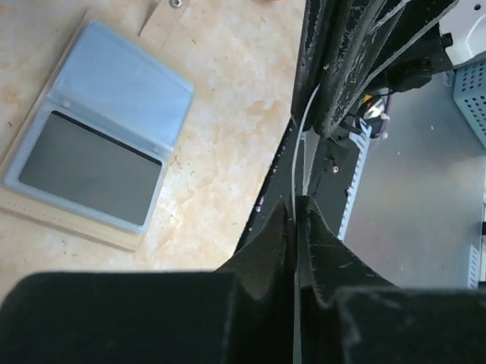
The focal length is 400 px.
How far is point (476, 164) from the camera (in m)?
0.838
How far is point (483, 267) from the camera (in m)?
0.769
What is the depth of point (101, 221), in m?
0.275
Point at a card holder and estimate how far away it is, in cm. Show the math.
Pixel: (96, 128)
Endpoints: (58, 224), (152, 56)
Size in pixels = sqrt((152 - 58)^2 + (224 - 56)^2) = 193 px
True size ≈ 14.5 cm
Distance from the camera = focal length * true size / size in pixels = 400 * 14.5 / 193 = 30.1 cm
